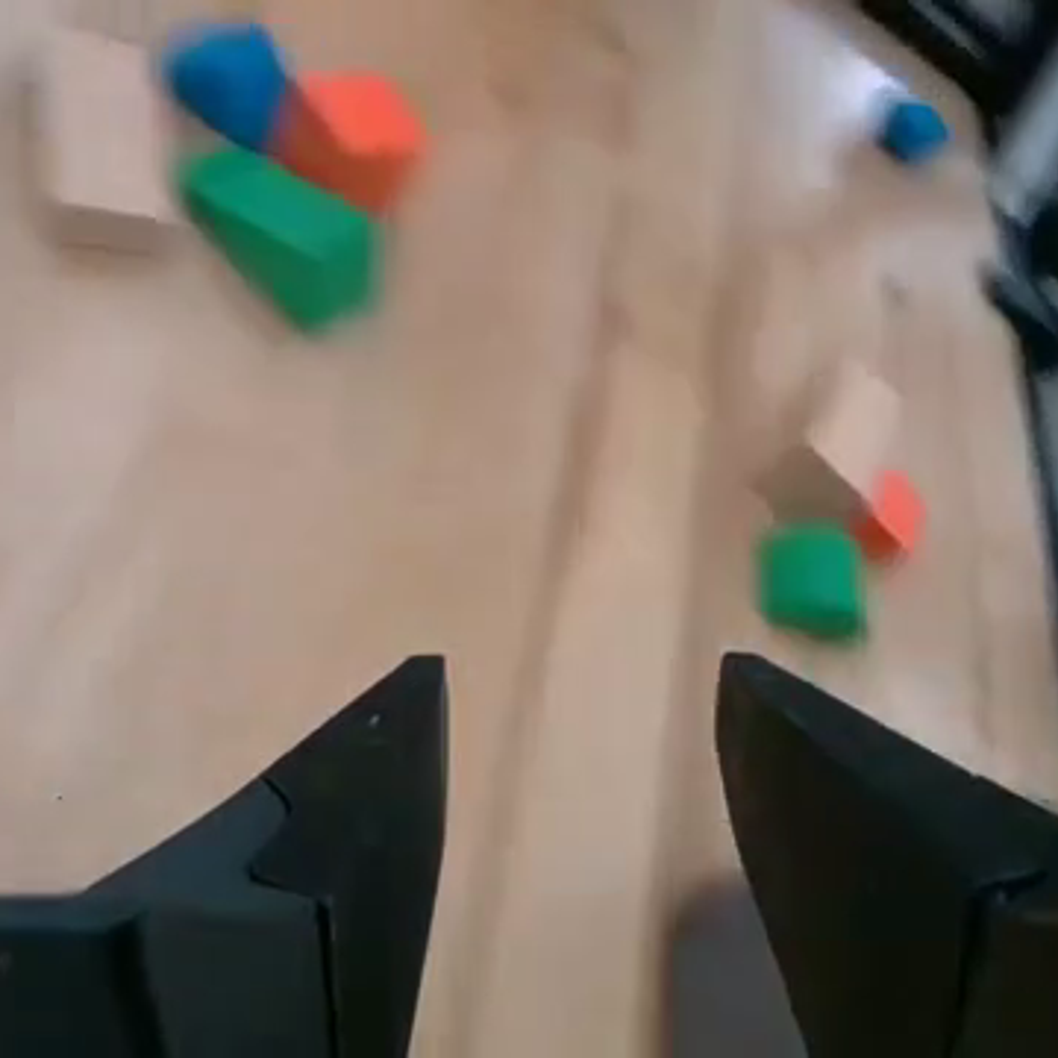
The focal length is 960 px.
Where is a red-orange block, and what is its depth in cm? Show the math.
Position in the image: (351, 136)
Edges: (285, 99), (412, 162)
Size in the image = sqrt((412 - 285)**2 + (162 - 99)**2) = 142 px
Real size ~ 3.8 cm
Depth = focal length * real size / size in the image = 960 * 3.8 / 142 = 25.7 cm
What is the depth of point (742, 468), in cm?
32.5
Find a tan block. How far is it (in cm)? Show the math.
Position in the image: (104, 130)
Edges: (36, 145), (168, 136)
Size in the image = sqrt((168 - 36)**2 + (145 - 136)**2) = 132 px
Real size ~ 3.2 cm
Depth = focal length * real size / size in the image = 960 * 3.2 / 132 = 23.3 cm
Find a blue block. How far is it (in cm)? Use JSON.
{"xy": [221, 69], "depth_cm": 26.4}
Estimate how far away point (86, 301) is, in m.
0.230
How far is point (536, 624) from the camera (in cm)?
25.4
